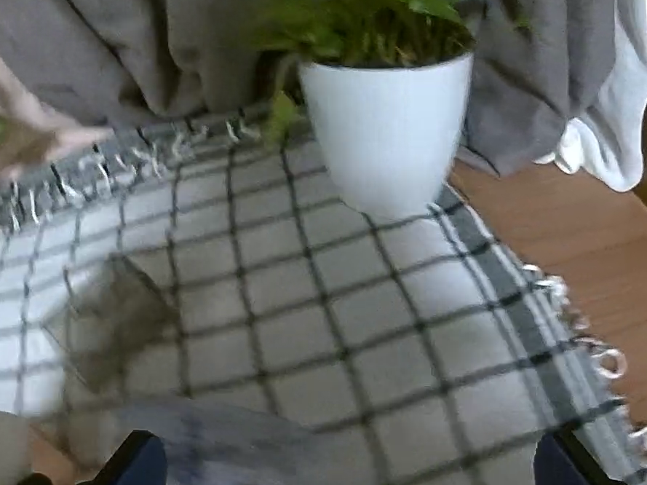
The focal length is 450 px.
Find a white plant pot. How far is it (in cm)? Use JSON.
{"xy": [385, 124], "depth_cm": 30.8}
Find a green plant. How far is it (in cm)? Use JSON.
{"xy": [380, 3], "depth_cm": 26.0}
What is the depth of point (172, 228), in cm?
41.3
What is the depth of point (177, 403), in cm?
30.4
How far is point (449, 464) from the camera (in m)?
0.265
